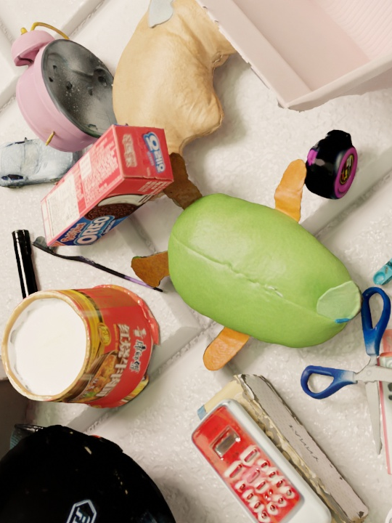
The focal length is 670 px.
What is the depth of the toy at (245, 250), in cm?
64.2
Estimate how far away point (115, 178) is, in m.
0.654
